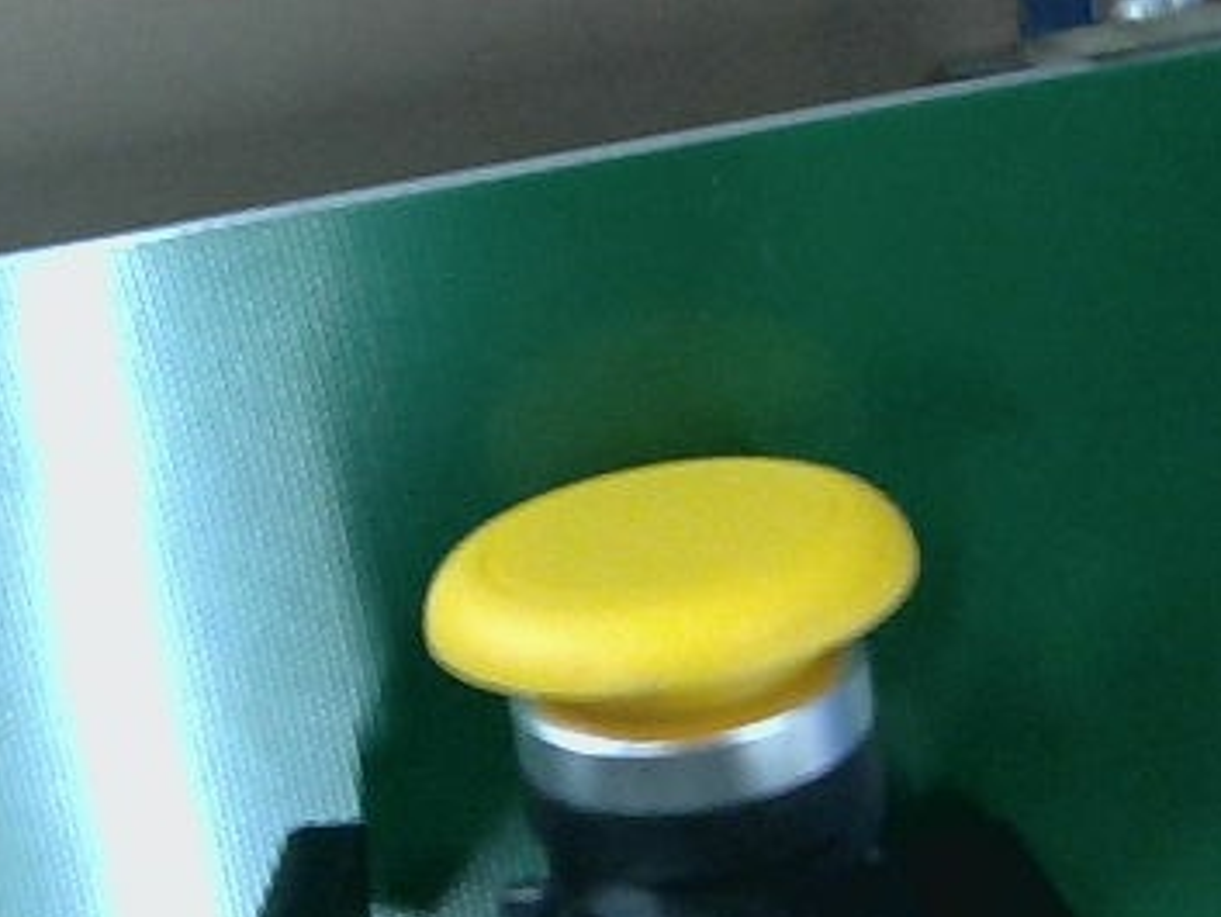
What depth does the camera see the yellow button at pixel (x=662, y=596) at? Round it.
12 cm

